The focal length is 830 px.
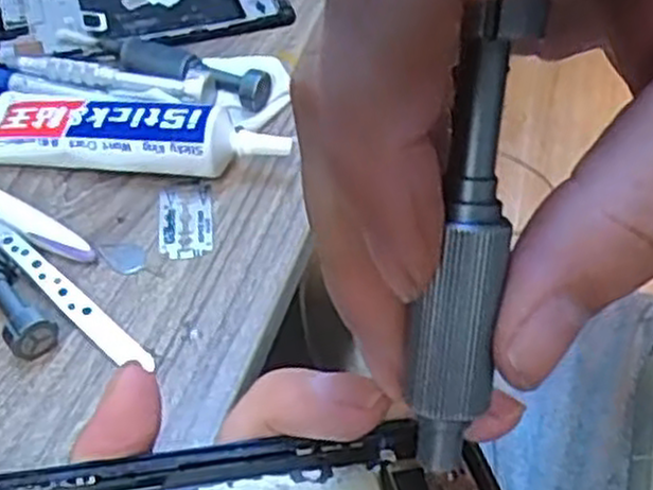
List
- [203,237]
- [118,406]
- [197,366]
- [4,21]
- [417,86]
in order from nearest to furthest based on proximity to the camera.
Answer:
[417,86]
[118,406]
[197,366]
[203,237]
[4,21]

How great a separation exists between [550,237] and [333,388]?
0.206 feet

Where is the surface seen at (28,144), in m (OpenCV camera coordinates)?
(-0.126, -0.042, 0.346)

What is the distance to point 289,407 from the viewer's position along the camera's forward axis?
182 millimetres

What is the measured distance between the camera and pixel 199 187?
0.35 metres

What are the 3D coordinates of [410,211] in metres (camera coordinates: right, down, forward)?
(0.013, -0.005, 0.125)

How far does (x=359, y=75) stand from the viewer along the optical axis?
0.12 m

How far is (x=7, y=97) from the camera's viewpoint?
1.220ft

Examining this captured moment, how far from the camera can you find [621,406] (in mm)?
444

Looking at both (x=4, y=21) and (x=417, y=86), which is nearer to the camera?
(x=417, y=86)

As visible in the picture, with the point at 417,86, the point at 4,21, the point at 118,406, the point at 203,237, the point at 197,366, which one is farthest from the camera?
the point at 4,21

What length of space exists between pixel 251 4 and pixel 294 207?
14.5 cm

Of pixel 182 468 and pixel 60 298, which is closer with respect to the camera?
pixel 182 468

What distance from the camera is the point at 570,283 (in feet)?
0.46

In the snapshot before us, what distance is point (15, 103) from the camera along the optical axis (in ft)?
1.19

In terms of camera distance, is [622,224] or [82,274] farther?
[82,274]

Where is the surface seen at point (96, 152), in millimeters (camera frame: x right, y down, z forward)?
(-96, -39, 342)

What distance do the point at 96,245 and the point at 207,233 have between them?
0.143 ft

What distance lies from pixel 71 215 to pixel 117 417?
0.18 meters

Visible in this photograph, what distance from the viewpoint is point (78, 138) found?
344mm

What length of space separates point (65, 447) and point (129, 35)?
215 millimetres

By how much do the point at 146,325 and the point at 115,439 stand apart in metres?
0.13

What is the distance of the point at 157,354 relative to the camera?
29.6 cm
